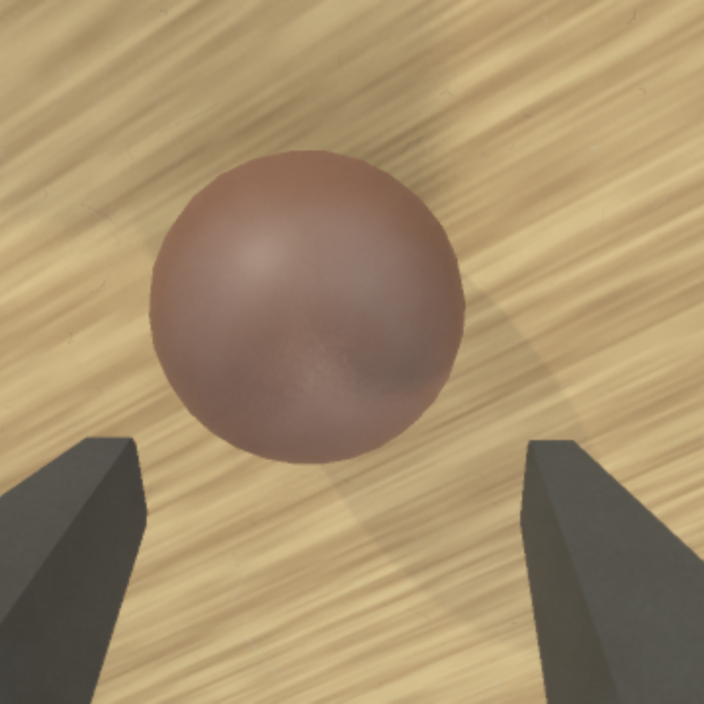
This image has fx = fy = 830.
Input: Tell me how to nudge the arm so it's aiming right at the ball. Answer in a sentence.
Output: Relative to where the gripper currently aims, the ball lies 5 mm left and 23 mm up.
Input: How far must the end effector travel sideways and vertically to aim directly at the point at (499, 173)? Answer in a sentence.
Output: The horizontal and vertical correction to target the point at (499, 173) is 35 mm right and 28 mm up.
Input: how far till the fingertips are even with the ball
Answer in a sentence.
Output: The gripper's remaining advance to be level with the ball is 19 mm.
Input: Report the distance the point at (499, 173) lies ahead of the fingertips along the gripper's heading. Answer in a sentence.
Output: Moving straight along its axis, the tool tip reaches the level of the point at (499, 173) after 83 mm.
